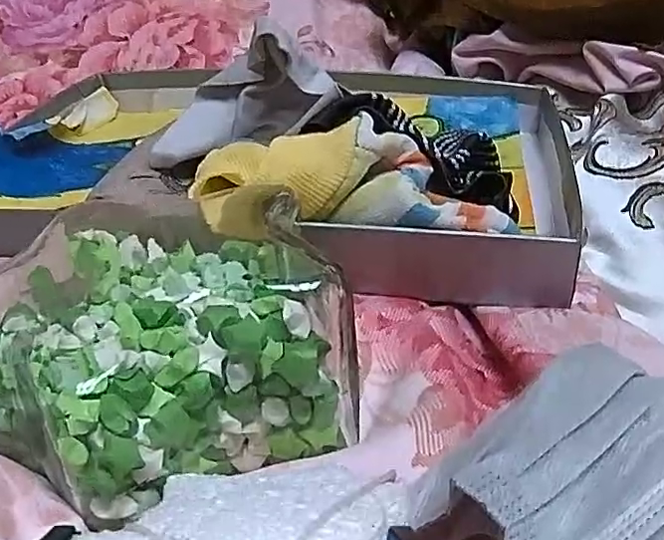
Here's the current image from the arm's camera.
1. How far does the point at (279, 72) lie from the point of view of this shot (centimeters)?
33.7 centimeters
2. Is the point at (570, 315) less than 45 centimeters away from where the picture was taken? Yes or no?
yes
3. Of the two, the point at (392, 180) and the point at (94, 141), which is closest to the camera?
the point at (392, 180)
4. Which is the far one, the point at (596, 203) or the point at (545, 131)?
the point at (545, 131)
